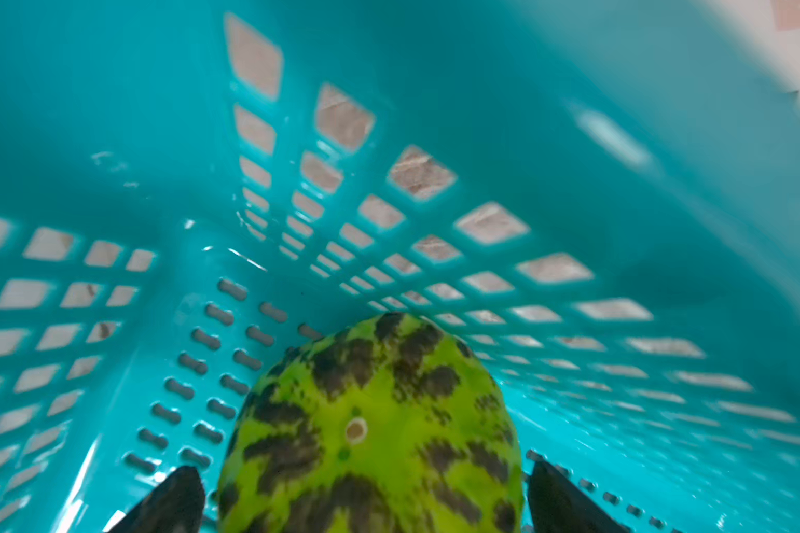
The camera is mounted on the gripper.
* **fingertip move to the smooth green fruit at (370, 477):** right 0 cm, then up 2 cm, then back 1 cm
